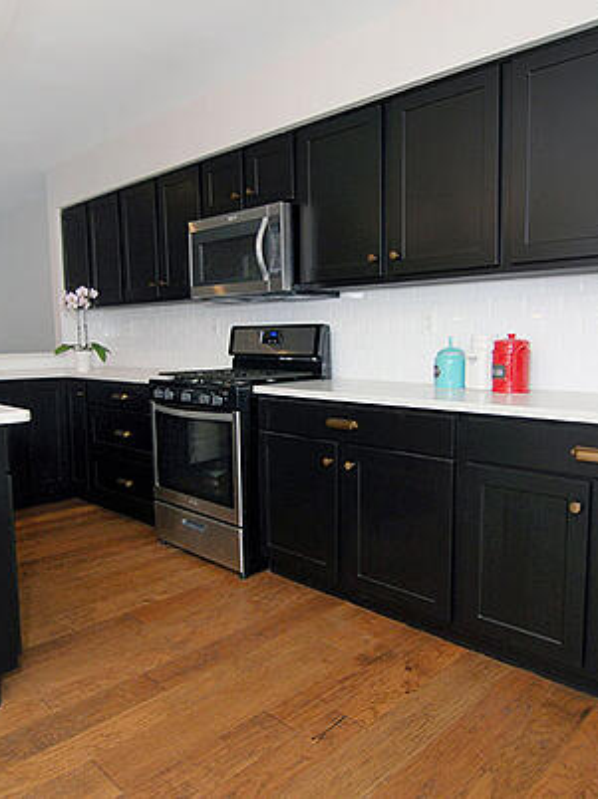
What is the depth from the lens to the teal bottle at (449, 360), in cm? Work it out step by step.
Edges: (450, 338), (449, 389)
Real size across the line of sight ≈ 22.3 cm
Size in pixels = √((450 − 449)² + (389 − 338)²) = 51 px
Focal length ≈ 620 px
Depth = focal length × real size ÷ size in pixels = 620 × 22.3 ÷ 51 = 271.1 cm
